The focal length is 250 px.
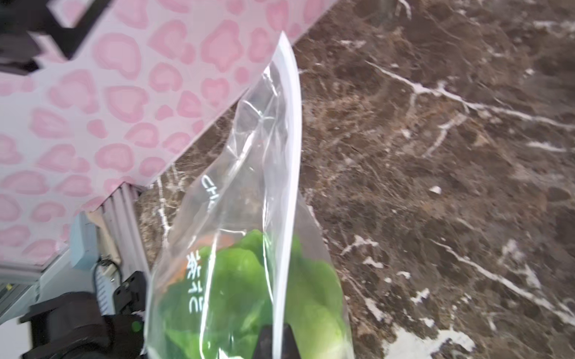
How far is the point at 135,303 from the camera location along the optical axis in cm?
39.5

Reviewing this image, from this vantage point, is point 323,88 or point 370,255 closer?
point 370,255

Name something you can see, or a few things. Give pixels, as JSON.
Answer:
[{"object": "zipper", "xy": [290, 128]}]

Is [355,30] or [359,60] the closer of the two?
[359,60]

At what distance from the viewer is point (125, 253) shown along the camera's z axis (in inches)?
18.23

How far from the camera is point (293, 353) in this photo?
0.241 feet

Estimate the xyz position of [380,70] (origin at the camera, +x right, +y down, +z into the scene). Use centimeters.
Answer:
(14.4, -15.7, 40.7)

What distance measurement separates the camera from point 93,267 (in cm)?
42.0

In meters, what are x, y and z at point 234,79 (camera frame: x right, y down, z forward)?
(-0.119, -0.205, 0.560)

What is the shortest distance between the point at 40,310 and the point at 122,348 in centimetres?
10.8

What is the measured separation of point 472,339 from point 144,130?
598mm

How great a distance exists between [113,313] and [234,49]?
52.3cm

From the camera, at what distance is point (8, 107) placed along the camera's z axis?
374 mm

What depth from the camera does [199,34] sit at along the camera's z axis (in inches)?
18.55

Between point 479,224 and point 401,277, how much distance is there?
0.319 ft

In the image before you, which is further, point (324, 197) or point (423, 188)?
point (324, 197)

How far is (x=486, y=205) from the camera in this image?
0.925ft

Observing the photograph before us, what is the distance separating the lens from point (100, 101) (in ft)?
1.443
